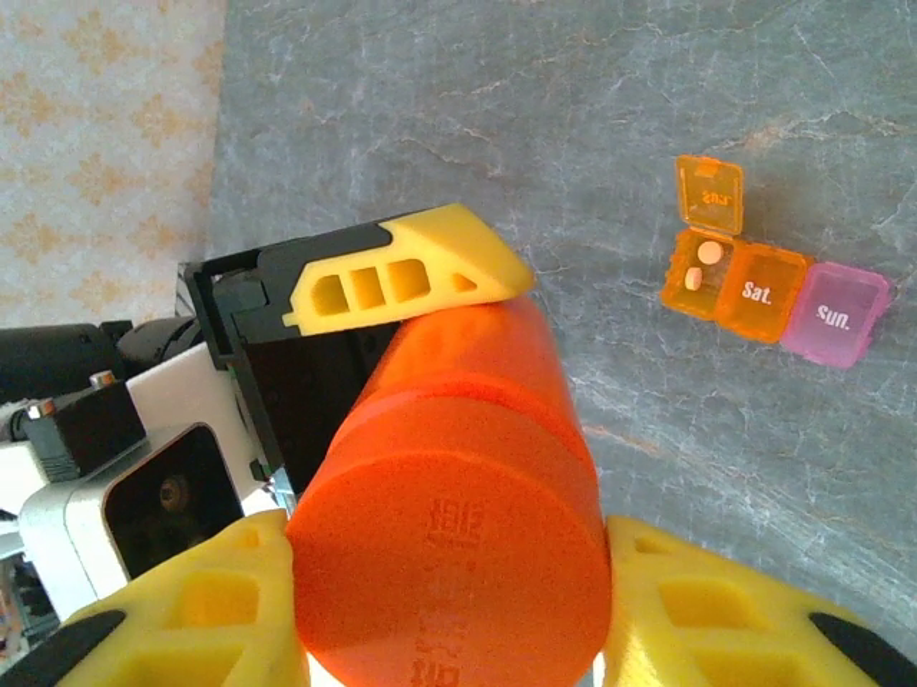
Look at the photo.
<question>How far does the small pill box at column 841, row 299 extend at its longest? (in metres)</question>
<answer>0.040 metres</answer>
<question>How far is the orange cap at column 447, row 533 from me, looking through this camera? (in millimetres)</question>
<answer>74 millimetres</answer>
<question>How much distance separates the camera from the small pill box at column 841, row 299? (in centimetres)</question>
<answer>22.2 centimetres</answer>
